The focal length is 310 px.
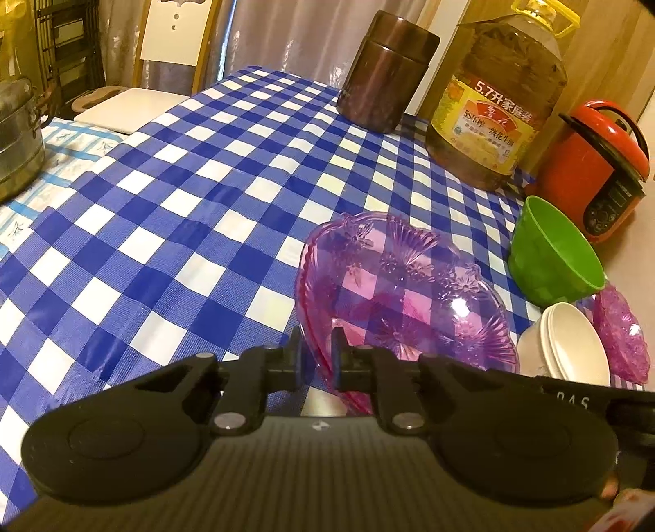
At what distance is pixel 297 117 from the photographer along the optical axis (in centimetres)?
41.0

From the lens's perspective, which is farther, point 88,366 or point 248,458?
point 88,366

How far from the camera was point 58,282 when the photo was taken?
15.7 centimetres

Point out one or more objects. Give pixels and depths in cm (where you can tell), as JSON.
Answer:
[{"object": "big oil bottle", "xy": [495, 110], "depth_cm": 34.4}, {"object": "brown canister", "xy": [385, 74], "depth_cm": 39.7}, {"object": "metal pot", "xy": [15, 135]}, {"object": "chair", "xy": [176, 32], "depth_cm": 91.0}, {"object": "red cooker", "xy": [593, 168]}, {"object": "blue checked tablecloth", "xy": [184, 229], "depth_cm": 22.4}]

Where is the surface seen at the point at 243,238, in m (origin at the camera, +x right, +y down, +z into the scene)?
(-0.060, -0.016, 0.237)

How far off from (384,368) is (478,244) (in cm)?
30.3

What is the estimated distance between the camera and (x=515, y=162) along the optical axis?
0.397m

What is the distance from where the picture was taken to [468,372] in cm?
8.3

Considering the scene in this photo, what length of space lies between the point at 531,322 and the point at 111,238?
0.414 metres

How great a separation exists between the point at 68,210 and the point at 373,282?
0.271m

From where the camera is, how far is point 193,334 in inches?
6.88

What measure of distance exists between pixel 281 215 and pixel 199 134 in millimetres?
156

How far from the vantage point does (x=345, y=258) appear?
23.5 cm

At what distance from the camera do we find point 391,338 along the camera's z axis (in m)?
0.219

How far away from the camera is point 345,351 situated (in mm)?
107

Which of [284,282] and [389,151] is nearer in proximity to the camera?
[284,282]

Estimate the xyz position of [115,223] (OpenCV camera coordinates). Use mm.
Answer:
(-164, -28, 205)

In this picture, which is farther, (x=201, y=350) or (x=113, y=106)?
(x=113, y=106)
